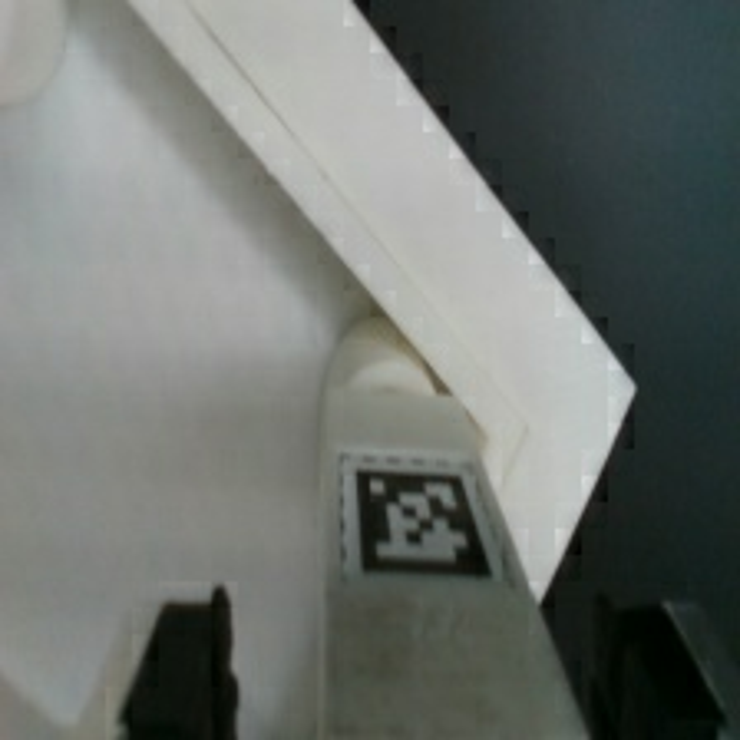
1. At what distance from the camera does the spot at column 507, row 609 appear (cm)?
7.6 cm
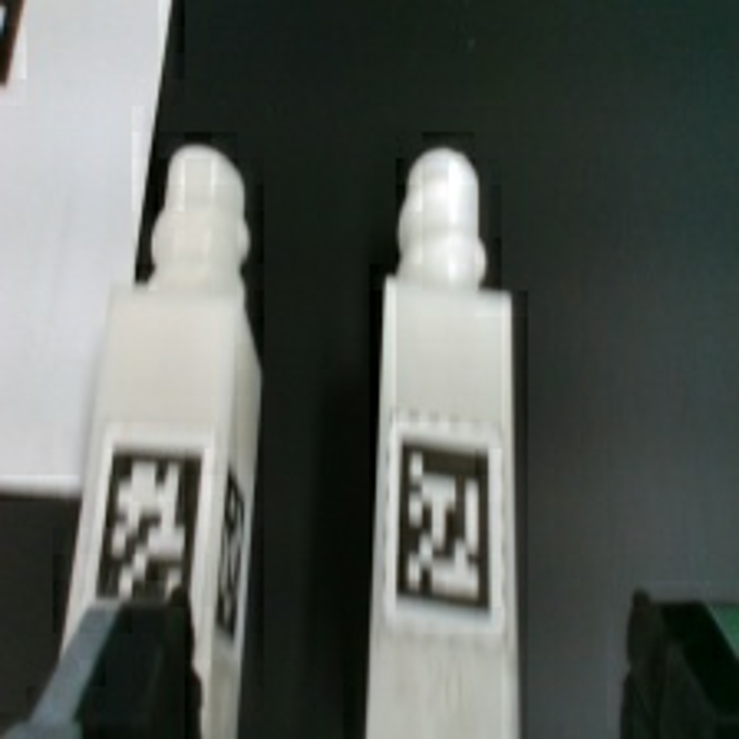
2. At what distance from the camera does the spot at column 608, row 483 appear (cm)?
14.7 cm
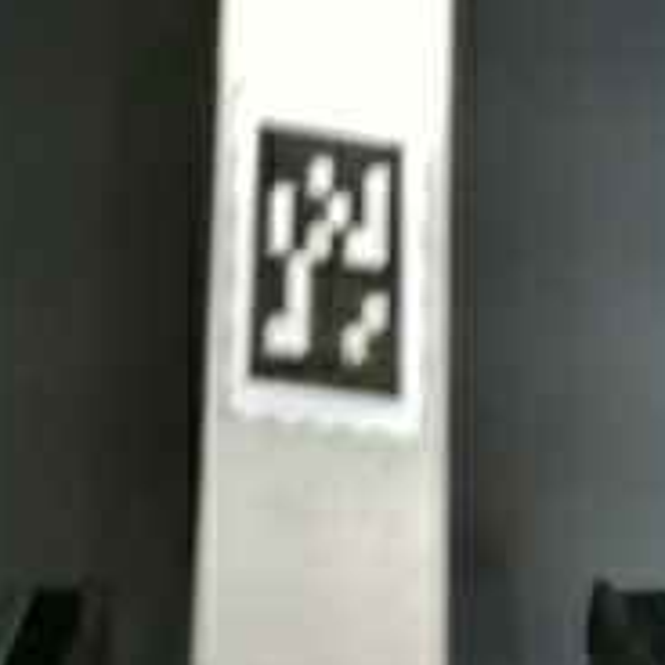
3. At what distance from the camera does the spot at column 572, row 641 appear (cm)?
10.3 cm
